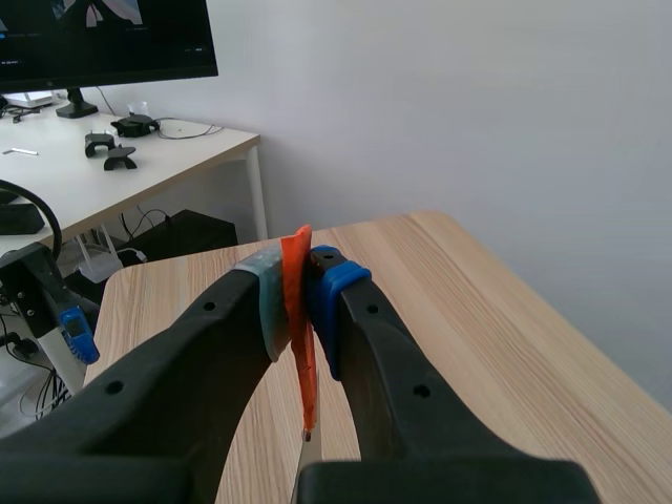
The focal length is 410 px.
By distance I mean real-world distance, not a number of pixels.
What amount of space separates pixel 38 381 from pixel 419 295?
134.5 cm

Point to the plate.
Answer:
[305,347]

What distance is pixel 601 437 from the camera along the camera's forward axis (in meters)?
0.419

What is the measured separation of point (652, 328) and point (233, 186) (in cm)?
116.3

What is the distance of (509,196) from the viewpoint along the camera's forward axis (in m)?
0.909

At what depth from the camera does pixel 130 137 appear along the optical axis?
1.157m

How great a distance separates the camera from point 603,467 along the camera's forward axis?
0.393 metres

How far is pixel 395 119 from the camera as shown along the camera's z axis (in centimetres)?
95.1

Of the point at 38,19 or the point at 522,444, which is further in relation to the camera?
the point at 38,19

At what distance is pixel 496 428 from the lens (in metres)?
0.428

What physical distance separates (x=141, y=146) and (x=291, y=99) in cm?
43.0

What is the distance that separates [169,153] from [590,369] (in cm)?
101.7

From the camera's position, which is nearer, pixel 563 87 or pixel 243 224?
pixel 563 87

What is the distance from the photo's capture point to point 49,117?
4.384ft

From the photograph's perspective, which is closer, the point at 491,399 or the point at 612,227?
the point at 491,399

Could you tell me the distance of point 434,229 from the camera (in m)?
0.745

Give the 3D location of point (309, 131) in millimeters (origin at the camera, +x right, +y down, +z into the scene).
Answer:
(-89, -313, 1090)

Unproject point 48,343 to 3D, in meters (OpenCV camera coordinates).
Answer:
(-0.580, 0.186, 0.800)
